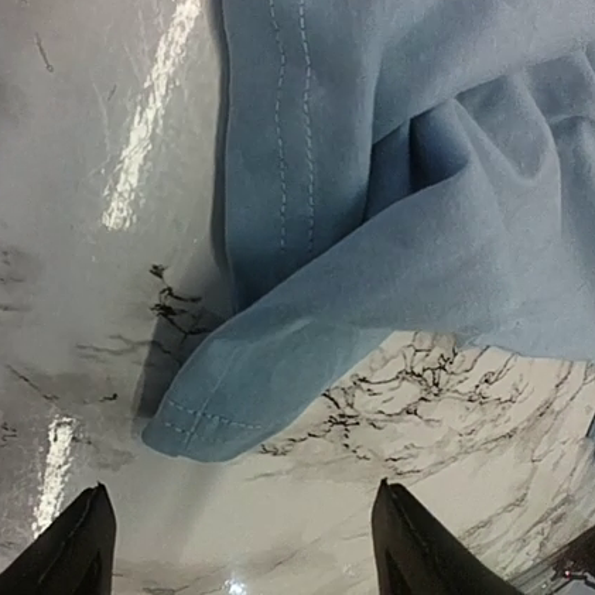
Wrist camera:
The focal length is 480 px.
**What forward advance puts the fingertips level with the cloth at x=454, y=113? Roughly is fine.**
0.05 m

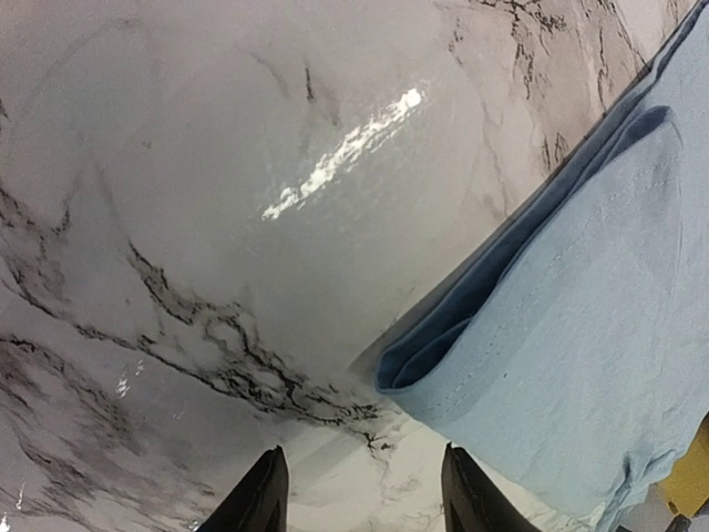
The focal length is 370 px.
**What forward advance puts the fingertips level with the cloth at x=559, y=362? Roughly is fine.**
0.05 m

